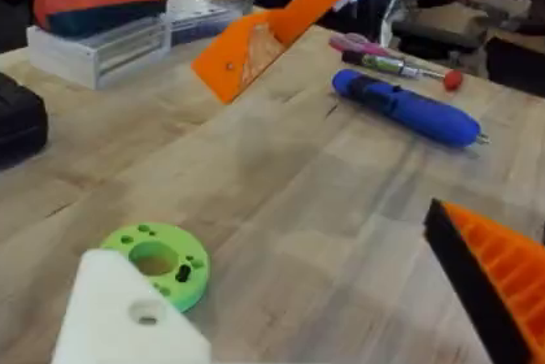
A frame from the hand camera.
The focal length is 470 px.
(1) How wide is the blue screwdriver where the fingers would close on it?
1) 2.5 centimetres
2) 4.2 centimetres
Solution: 2
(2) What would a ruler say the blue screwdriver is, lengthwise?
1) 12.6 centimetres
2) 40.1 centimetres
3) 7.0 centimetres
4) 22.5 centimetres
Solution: 4
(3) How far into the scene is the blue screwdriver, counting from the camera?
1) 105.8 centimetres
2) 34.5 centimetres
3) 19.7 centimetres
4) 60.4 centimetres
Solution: 4
